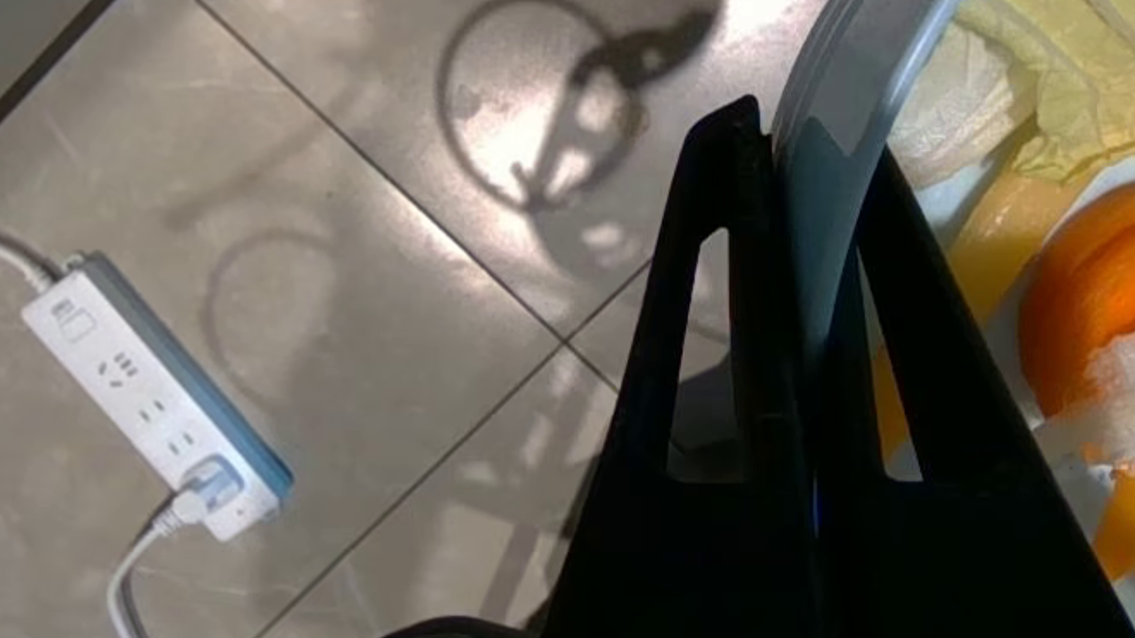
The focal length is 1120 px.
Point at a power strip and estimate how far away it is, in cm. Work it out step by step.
Position in the image: (92, 320)
Opposite edges: (58, 282), (266, 516)
Apparent span = sqrt((266 - 58)^2 + (516 - 282)^2) = 313 px
Real span: about 21.0 cm
Distance = focal length * real span / apparent span = 1120 * 21.0 / 313 = 75.1 cm
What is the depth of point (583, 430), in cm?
81.2
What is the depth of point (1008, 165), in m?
0.12
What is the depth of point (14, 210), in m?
0.75
